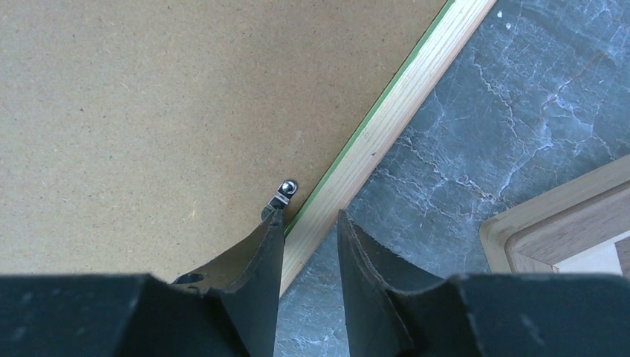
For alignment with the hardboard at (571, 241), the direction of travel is right.
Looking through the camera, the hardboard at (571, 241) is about 6 inches away.
